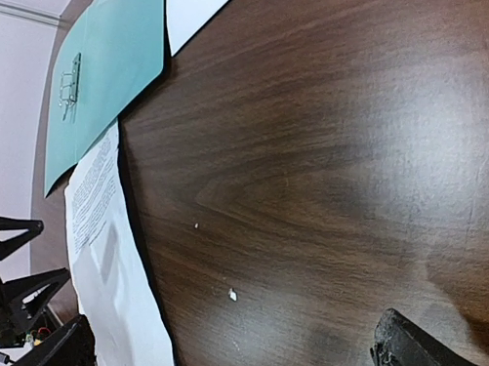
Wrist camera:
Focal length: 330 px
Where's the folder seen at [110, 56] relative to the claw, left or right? left
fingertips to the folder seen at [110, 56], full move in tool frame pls Left: 15.0 centimeters / up: 5.0 centimeters / forward: 34.5 centimeters
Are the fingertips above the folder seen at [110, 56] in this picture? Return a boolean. False
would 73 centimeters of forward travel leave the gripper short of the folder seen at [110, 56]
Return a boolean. False
